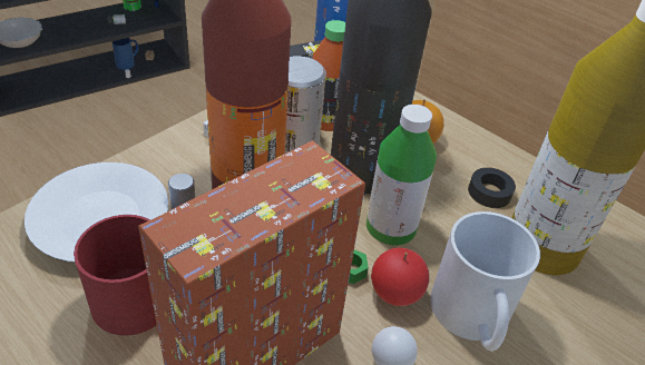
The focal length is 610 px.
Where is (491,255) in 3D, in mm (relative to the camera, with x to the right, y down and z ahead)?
(178, 77, 644)

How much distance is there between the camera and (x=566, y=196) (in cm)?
61.2

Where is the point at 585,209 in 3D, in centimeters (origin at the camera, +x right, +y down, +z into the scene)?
(26.4, 2.7, 61.5)

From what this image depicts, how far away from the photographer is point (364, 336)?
61.1 centimetres

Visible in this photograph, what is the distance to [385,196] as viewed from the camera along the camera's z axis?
0.656 metres

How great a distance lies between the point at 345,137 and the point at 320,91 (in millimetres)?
67

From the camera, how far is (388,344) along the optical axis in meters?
0.561

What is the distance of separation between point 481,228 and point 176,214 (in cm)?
32.9

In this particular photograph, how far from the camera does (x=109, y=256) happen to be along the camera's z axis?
61.6 centimetres

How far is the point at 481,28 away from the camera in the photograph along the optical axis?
3.862ft

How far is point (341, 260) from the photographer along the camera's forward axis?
1.704 ft

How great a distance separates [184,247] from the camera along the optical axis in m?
0.408

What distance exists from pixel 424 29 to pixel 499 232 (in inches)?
8.66

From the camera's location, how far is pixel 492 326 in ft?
1.979

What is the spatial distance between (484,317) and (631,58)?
26.9 centimetres

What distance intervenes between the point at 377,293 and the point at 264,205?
231 millimetres

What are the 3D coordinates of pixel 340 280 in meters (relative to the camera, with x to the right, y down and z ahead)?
(0.016, 0.087, 0.541)
